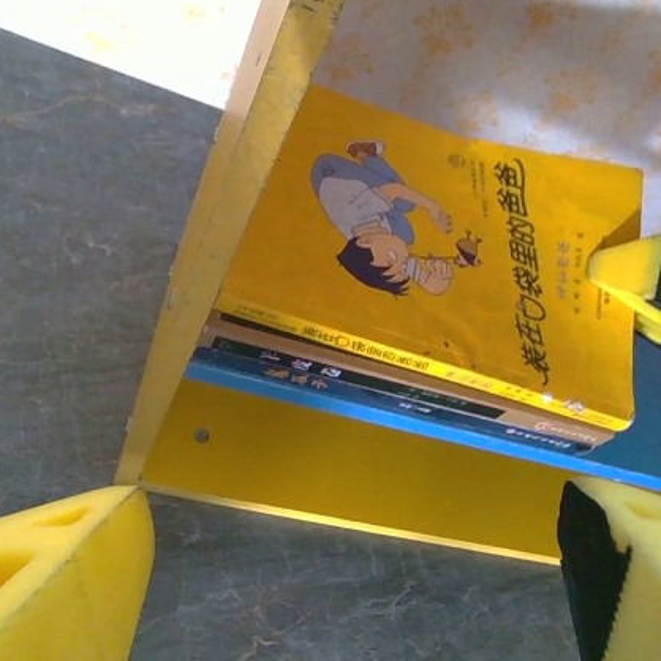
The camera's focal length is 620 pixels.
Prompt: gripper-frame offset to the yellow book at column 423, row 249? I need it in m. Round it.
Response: Move 0.03 m right, 0.05 m down and 0.21 m forward.

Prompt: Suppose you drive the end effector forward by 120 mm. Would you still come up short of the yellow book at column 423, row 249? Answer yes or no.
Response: yes

